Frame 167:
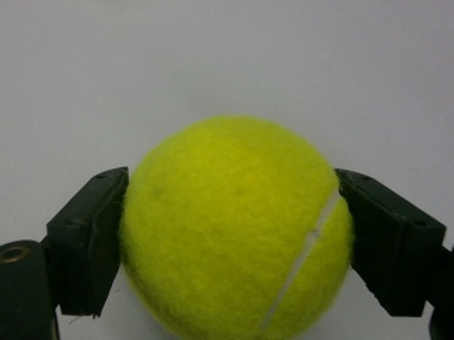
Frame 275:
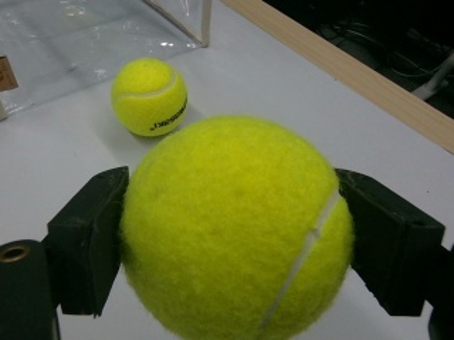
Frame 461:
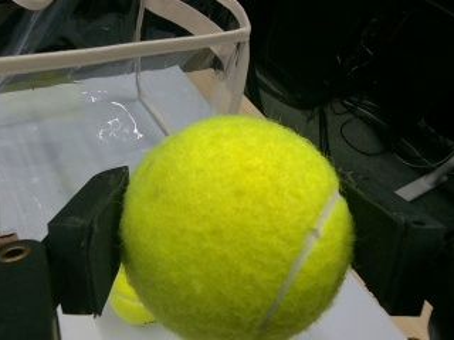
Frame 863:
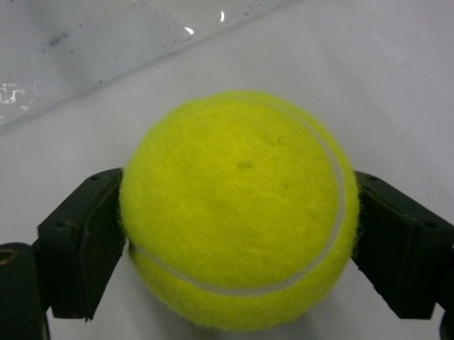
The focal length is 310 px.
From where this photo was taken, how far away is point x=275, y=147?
Around 2.9 inches.
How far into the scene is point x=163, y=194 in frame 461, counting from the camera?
About 2.9 inches.
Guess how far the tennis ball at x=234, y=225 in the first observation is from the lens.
2.7 inches from the camera.
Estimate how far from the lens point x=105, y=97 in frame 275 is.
Looks like 12.1 inches.
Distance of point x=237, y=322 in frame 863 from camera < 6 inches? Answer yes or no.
Yes
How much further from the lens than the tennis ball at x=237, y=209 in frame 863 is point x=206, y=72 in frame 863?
Around 3.0 inches, I think.
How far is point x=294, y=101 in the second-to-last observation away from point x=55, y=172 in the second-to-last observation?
Around 58.6 inches, point to point.
